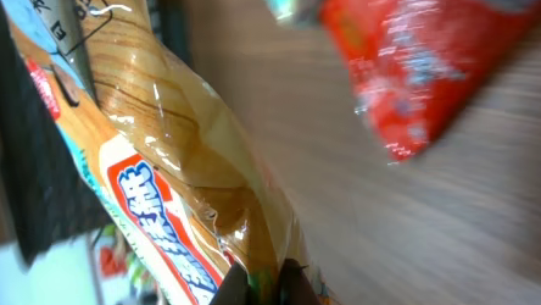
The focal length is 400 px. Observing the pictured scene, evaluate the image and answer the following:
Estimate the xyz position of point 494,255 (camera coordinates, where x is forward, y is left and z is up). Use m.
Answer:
(0.202, -0.113, -0.052)

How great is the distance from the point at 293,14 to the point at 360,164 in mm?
119

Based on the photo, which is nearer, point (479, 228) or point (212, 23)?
point (479, 228)

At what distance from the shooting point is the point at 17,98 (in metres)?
0.497

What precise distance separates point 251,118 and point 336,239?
0.168 metres

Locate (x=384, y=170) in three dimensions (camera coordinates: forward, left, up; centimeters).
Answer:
(26.0, -7.4, -1.1)

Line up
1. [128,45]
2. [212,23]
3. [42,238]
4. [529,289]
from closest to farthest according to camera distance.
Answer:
[128,45] → [529,289] → [212,23] → [42,238]

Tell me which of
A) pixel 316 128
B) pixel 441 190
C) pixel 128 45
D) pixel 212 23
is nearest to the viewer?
pixel 128 45

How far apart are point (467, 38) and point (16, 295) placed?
2469 mm

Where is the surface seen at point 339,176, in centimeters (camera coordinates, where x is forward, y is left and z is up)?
(30.7, -5.3, -1.8)

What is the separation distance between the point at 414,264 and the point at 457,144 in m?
0.087

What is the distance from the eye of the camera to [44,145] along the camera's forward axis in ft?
1.725

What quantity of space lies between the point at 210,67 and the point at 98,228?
30.1 cm

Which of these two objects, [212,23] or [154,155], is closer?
[154,155]

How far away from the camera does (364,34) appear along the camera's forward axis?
216mm

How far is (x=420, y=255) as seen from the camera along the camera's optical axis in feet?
0.809

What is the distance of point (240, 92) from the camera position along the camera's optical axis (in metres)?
0.448

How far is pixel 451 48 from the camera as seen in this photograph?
17.4cm

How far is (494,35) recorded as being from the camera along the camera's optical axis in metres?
0.164

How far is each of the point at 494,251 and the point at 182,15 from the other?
1.740 feet

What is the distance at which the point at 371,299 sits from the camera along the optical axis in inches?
11.92

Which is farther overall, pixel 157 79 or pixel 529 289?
pixel 529 289

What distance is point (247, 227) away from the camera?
90mm
